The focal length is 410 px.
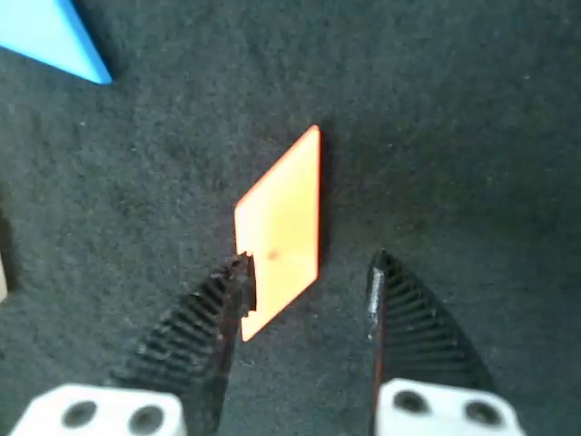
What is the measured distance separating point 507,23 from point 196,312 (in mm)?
112

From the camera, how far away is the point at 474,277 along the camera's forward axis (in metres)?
0.138

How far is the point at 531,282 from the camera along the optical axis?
0.452 ft

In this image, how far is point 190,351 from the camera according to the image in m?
0.091

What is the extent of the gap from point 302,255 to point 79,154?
0.077 meters

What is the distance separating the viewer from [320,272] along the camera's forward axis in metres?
0.140

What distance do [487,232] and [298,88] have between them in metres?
0.075

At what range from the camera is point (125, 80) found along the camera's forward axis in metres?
0.121

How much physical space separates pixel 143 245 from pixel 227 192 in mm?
35

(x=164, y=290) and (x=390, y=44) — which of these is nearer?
(x=390, y=44)

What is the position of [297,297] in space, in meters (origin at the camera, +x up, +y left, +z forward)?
(-0.030, -0.004, 0.143)

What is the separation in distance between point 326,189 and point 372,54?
4.1 cm

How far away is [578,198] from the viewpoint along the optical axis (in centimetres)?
12.7

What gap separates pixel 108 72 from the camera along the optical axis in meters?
0.120

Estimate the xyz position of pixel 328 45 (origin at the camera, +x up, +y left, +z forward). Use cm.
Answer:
(4.6, -1.2, 11.5)

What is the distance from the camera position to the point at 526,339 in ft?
0.475

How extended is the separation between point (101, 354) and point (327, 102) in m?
0.123

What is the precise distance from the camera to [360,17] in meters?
0.113

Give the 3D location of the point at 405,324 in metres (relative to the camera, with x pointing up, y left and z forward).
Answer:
(-0.027, -0.028, 0.097)
